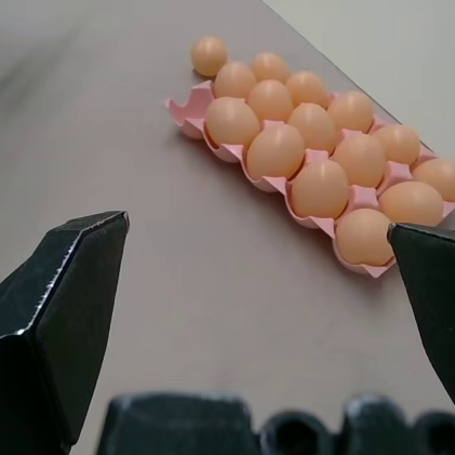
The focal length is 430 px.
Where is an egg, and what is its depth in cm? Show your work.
Position in the image: (412, 201)
Endpoints: (379, 203), (442, 203)
Size in pixels = 442 − 379 = 63 px
Physical size ≈ 4.1 cm
Distance from the camera = focal length × physical size / size in pixels = 430 × 4.1 / 63 = 28.0 cm
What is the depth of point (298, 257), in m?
0.287
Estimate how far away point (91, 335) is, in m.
0.074
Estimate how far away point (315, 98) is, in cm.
36.9
